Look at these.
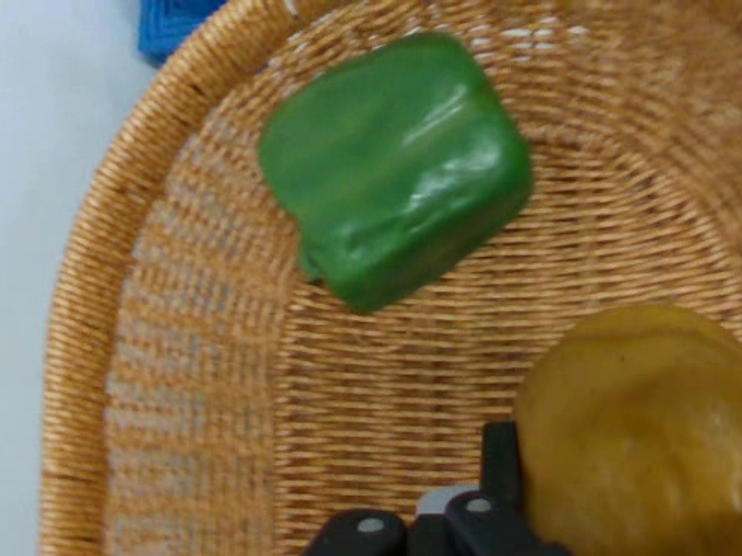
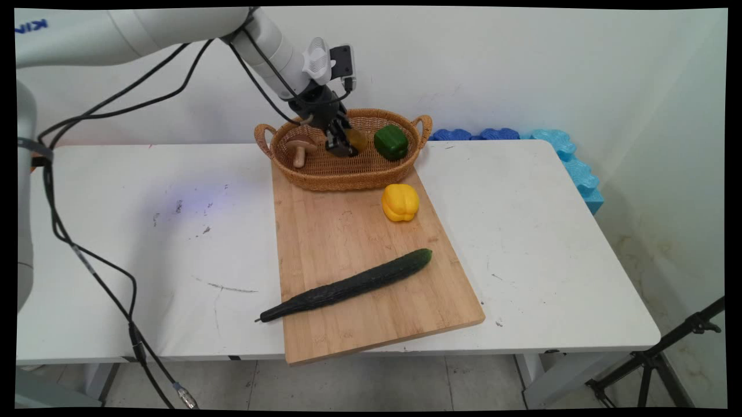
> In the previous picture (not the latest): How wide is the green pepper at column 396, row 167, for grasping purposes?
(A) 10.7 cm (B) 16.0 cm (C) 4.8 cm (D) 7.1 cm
(D) 7.1 cm
